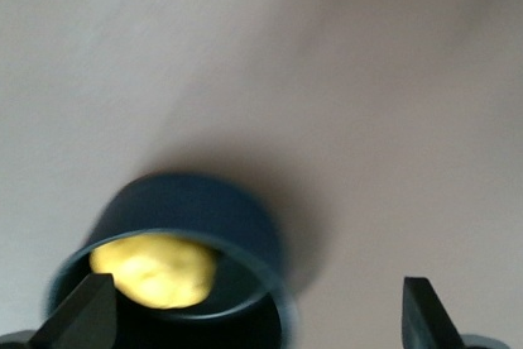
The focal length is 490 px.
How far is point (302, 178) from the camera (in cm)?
37.8
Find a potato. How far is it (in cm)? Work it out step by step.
Location: (153, 268)
Edges: (92, 271), (215, 271)
Span in pixels = 215 - 92 = 123 px
Physical span ≈ 8.8 cm
Distance = focal length × physical span / span in pixels = 490 × 8.8 / 123 = 35.1 cm
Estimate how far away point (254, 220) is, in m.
0.357
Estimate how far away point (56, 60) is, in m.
0.341
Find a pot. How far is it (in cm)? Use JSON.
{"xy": [191, 206], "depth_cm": 33.4}
